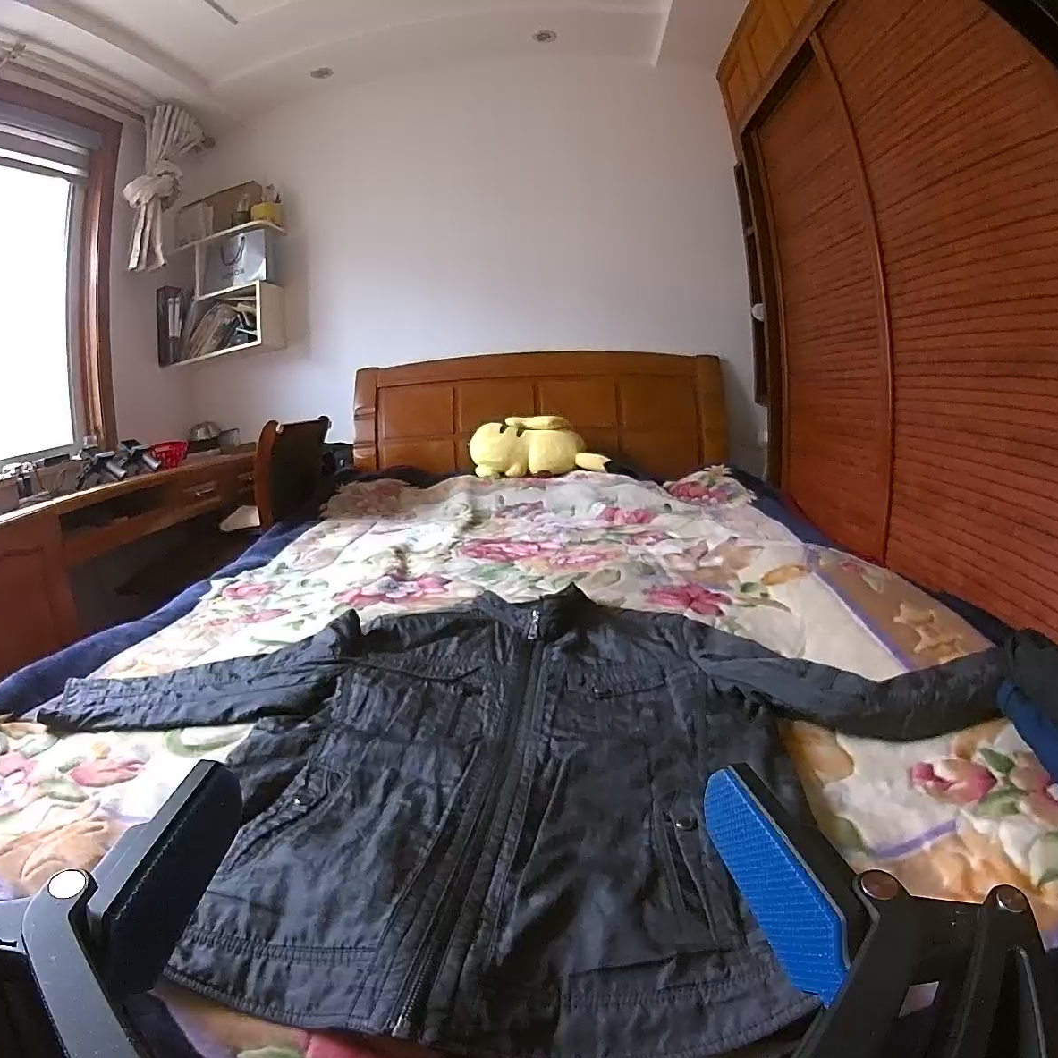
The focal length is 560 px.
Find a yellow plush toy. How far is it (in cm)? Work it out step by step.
Location: (523, 445)
Opposite edges: (470, 449), (583, 442)
Size in pixels = sqrt((583 - 470)^2 + (449 - 442)^2) = 113 px
Physical size: about 38.2 cm
Distance = focal length * physical size / size in pixels = 560 * 38.2 / 113 = 189.3 cm
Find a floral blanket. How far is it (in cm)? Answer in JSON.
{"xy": [916, 792], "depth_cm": 34.9}
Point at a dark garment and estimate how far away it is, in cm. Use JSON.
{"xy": [474, 858], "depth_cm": 34.7}
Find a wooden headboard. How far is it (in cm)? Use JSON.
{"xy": [643, 410], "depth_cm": 194.1}
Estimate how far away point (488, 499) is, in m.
1.674
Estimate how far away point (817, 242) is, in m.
1.053
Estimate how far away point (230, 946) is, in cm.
27.6
